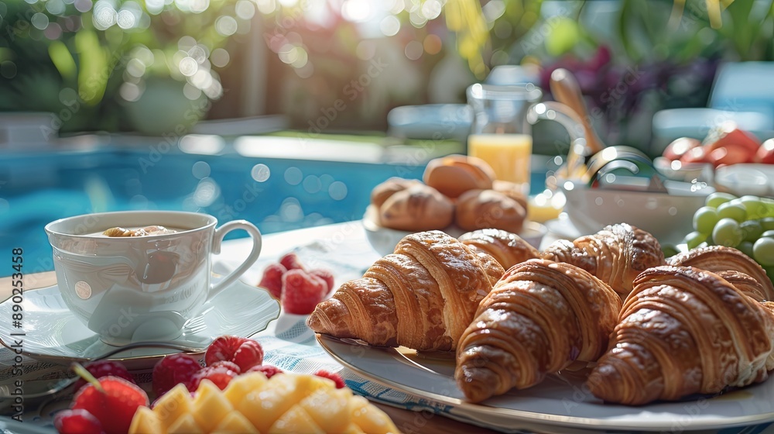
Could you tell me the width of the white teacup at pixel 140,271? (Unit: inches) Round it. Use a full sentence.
The true width of the white teacup at pixel 140,271 is 3 in.

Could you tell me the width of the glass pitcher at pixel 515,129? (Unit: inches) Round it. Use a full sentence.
The true width of the glass pitcher at pixel 515,129 is 5 in.

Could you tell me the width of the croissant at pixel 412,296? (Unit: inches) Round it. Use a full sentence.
The true width of the croissant at pixel 412,296 is 3 in.

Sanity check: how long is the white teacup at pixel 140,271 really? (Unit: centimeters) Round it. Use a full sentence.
In real life, the white teacup at pixel 140,271 is about 13 cm long.

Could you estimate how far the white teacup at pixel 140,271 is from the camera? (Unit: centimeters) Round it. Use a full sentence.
The camera is separated from the white teacup at pixel 140,271 by 65 cm.

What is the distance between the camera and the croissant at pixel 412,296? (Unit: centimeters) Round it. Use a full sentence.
The croissant at pixel 412,296 lies at roughly 64 cm from the camera.

